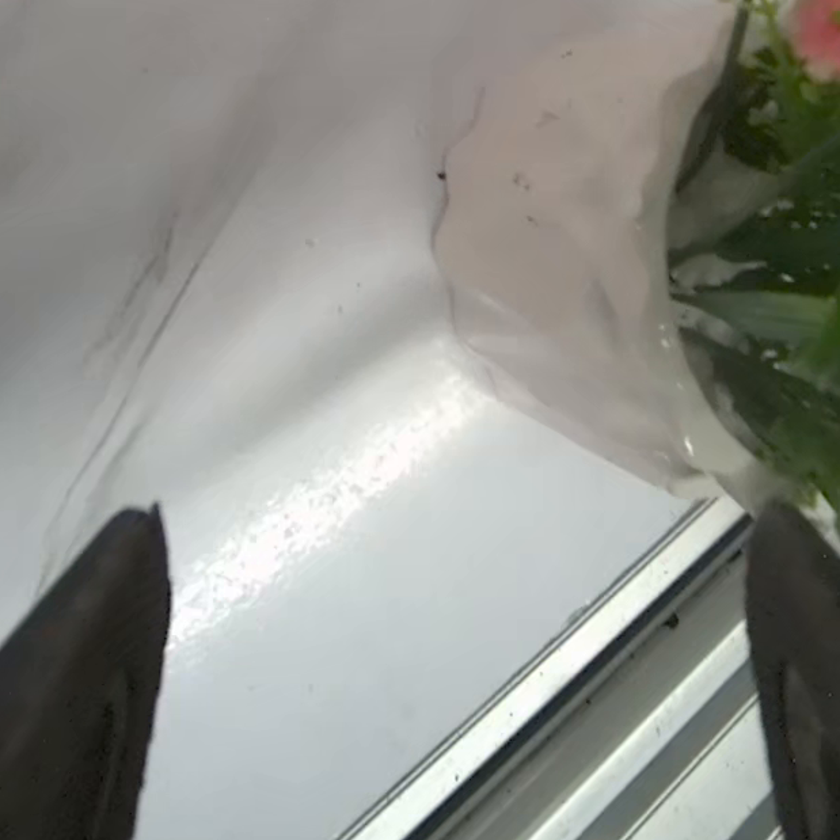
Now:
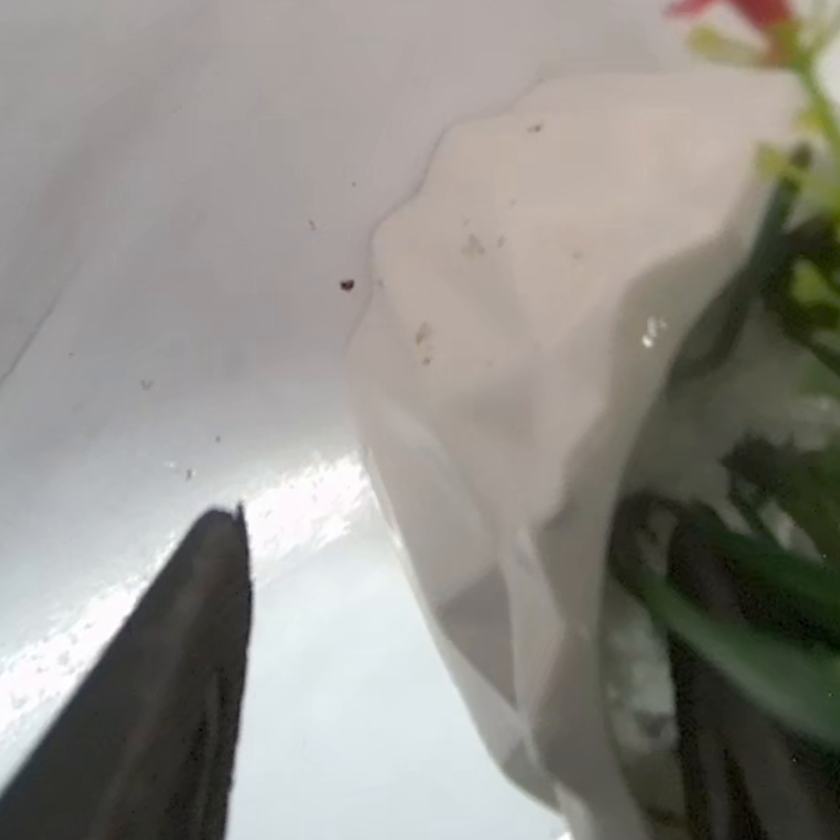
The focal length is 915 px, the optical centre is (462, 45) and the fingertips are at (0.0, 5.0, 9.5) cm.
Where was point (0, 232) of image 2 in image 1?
[211, 133]
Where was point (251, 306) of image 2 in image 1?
[379, 190]
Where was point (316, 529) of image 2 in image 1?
[425, 360]
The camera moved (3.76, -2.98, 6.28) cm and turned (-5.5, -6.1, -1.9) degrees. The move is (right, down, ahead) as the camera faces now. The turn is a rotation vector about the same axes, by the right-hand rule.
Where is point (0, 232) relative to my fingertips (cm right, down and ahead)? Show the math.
In image 1: (211, 133)
Lens distortion: small
With the camera's turn undone = (211, 133) rotated by (5.5, 6.1, 1.9) degrees = (313, 37)
Parallax in x = 313 − 0 = 313 px
Pixels from centre = 313 − 462 = -149 px
Depth = (focal length × move right − pixels from centre × move ahead) / parallax = (915 × 3.76 − (-149) × 6.28) / 313 = (3440.4 − (-935.72)) / 313 = 4376.12 / 313 = 14.0 cm
Right of the camera ≈ -7.1 cm
Down from the camera ≈ 2.7 cm
Offset = (right, down, depth) − fingertips = (-7.1, 2.7, 14.0) − (0.0, 5.0, 9.5) = (-7.1, -2.3, 4.5) cm
Would the fingertips close on that exact spot? no
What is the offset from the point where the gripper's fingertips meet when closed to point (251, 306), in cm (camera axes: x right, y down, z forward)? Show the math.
In image 1: (379, 190)
Lens distortion: small
With the camera's turn undone = (379, 190) rotated by (5.5, 6.1, 1.9) degrees = (474, 99)
Parallax in x = 474 − 251 = 223 px
Pixels from centre = 474 − 462 = 12 px
Depth = (focal length × move right − pixels from centre × move ahead) / parallax = (915 × 3.76 − 12 × 6.28) / 223 = (3440.4 − 75.36) / 223 = 3365.04 / 223 = 15.1 cm
Right of the camera ≈ -3.5 cm
Down from the camera ≈ 4.0 cm
Offset = (right, down, depth) − fingertips = (-3.5, 4.0, 15.1) − (0.0, 5.0, 9.5) = (-3.5, -1.0, 5.6) cm
Would the fingertips close on that exact spot? no
